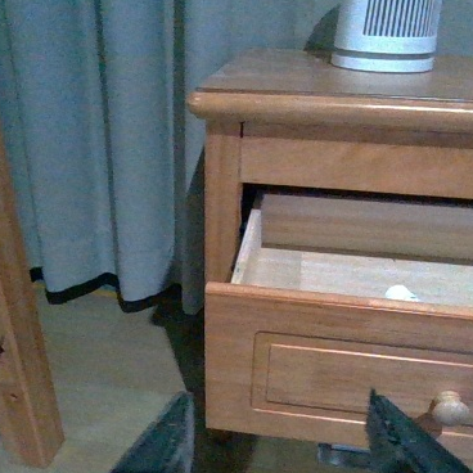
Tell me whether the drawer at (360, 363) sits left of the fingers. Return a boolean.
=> false
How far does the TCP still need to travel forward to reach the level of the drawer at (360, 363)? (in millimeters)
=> 230 millimeters.
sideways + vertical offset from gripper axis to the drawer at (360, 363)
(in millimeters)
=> 87 millimeters to the right, 157 millimeters down.
